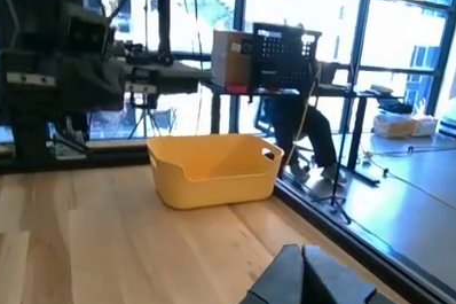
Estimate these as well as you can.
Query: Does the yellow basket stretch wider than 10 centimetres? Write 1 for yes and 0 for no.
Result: 1
